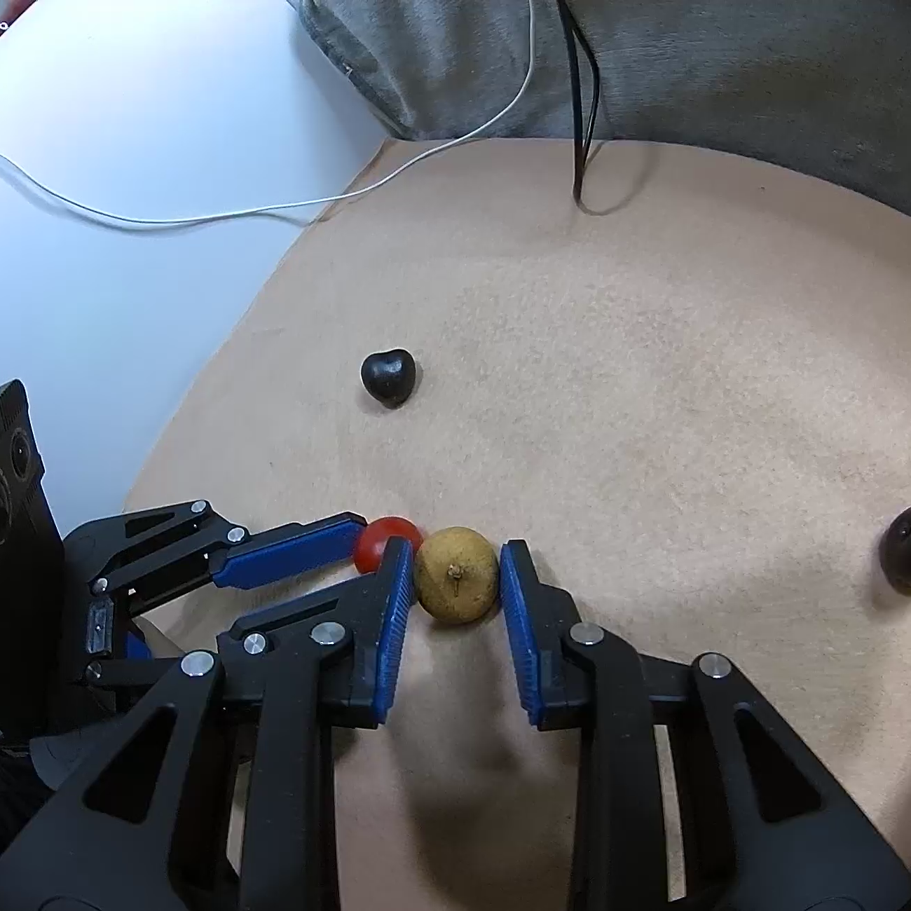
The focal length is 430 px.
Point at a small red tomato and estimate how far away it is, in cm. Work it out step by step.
Location: (371, 539)
Edges: (353, 556), (414, 525)
Size in pixels = √((414 - 353)² + (556 - 525)²) = 68 px
Actual size ≈ 2.3 cm
Distance = focal length × actual size / size in pixels = 430 × 2.3 / 68 = 14.5 cm
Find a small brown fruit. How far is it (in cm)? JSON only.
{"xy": [456, 561], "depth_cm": 11.4}
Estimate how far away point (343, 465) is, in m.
0.184
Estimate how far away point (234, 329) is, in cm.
32.0
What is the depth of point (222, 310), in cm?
31.4
